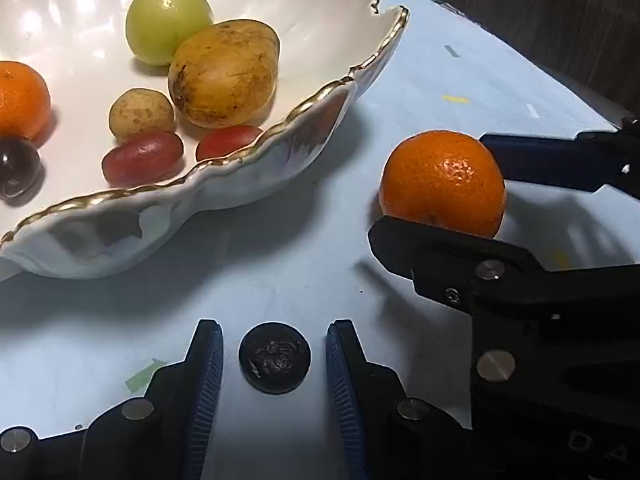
the small dark fruit at pixel 275,356 width across (cm): 2.1
depth of the small dark fruit at pixel 275,356 (cm): 11.4
